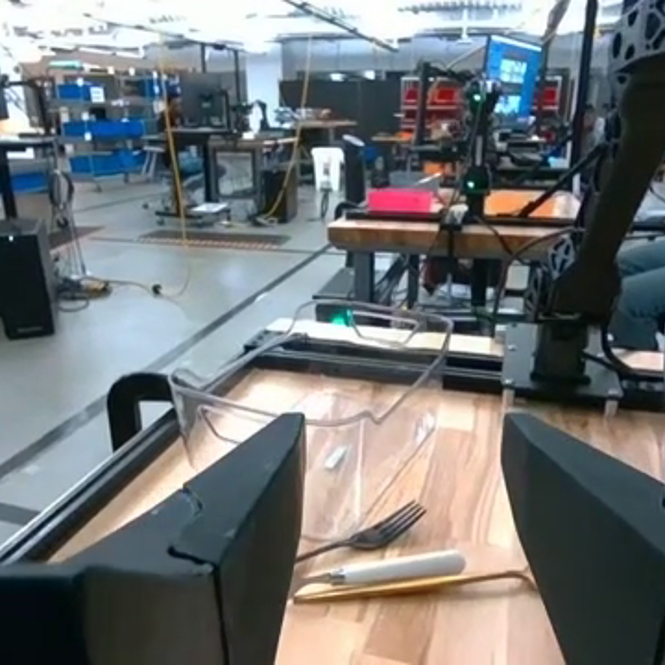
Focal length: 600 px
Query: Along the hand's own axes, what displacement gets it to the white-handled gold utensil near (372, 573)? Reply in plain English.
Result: It needs 0.0 cm to the left, 23.4 cm down and 23.1 cm forward.
